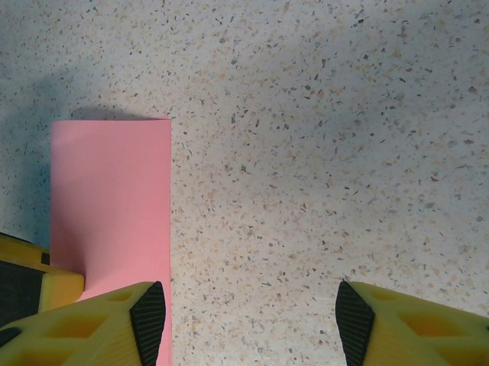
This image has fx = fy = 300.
How far forward of the tool tip is the pink paper at (111, 164), along the tool axis? [centimetres] Just the number.
13.3
The gripper needs to line up with the pink paper at (111, 164); what side-to-side move does that take? [centimetres]
10.0 to the left
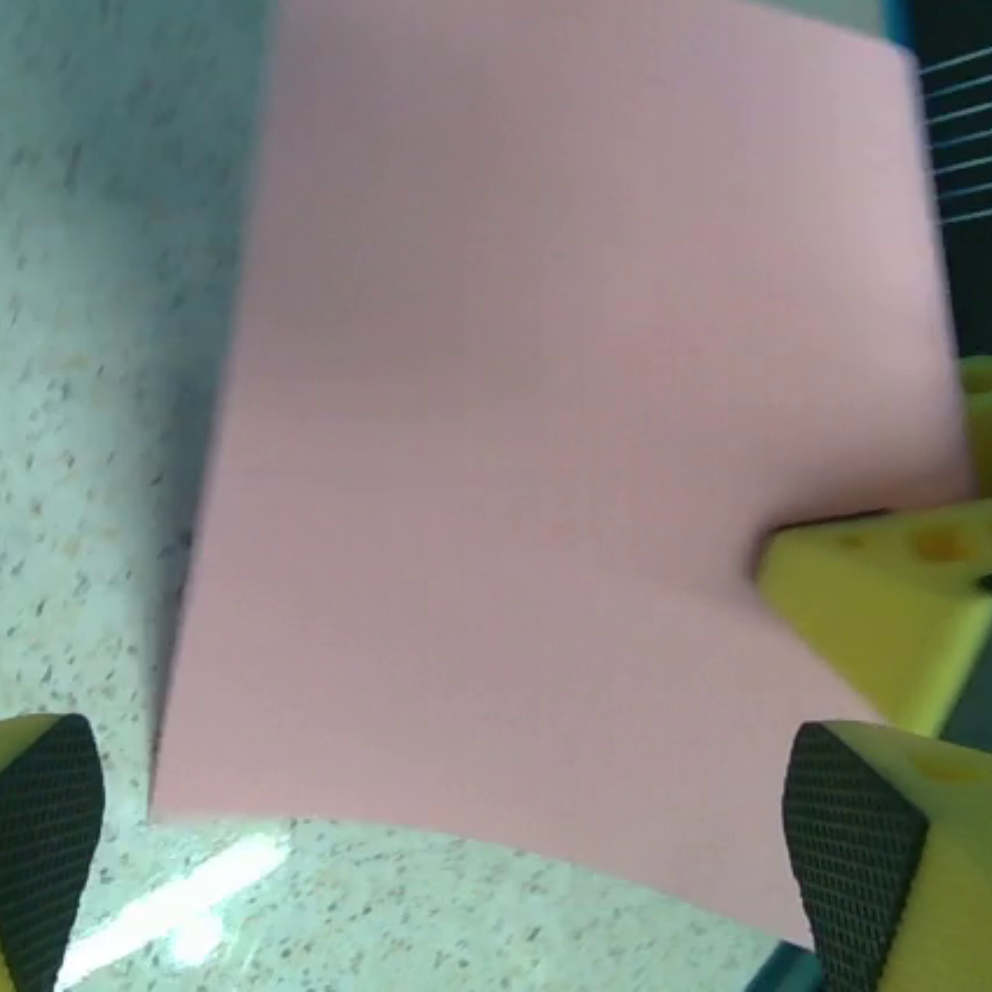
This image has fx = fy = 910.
How far forward of the tool tip is the pink paper at (593, 291), along the tool axis? [centimetres] Just the number.
8.3
The gripper needs to line up with the pink paper at (593, 291); what side-to-side move does that take? [centimetres]
2.5 to the right
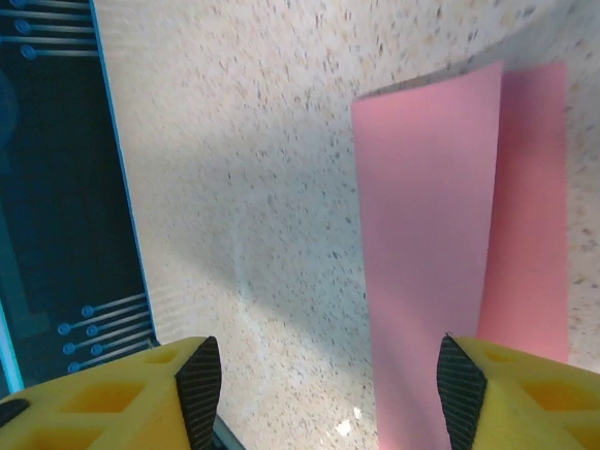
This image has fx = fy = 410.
How far forward of the tool tip is the paper at (425, 139), along the tool axis? [centimetres] Just the number.
9.6
The gripper needs to line up with the paper at (425, 139); what side-to-side move does that take? [centimetres]
4.1 to the right
